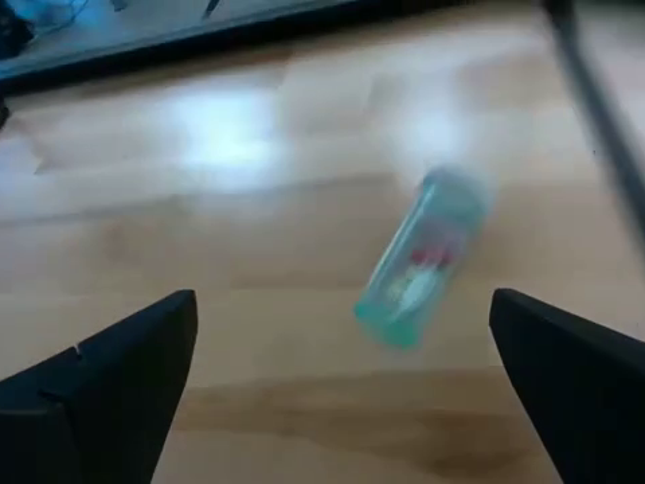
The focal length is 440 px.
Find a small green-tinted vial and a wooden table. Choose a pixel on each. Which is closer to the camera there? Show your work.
Small green-tinted vial: at (421, 276), depth ≈ 15.5 cm
Wooden table: at (222, 162), depth ≈ 23.3 cm
Comparison: 15.5 < 23.3
Closer: small green-tinted vial
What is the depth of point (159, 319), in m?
0.085
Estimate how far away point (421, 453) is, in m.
0.128
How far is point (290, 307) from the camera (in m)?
0.170
